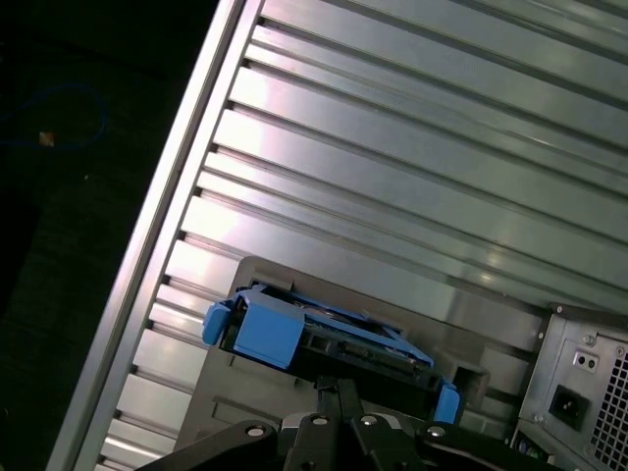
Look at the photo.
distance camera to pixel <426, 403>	17.4 cm
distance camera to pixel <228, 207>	33.2 cm
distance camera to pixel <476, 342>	32.8 cm
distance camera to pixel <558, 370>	31.3 cm
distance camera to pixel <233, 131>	33.4 cm
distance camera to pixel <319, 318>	20.5 cm
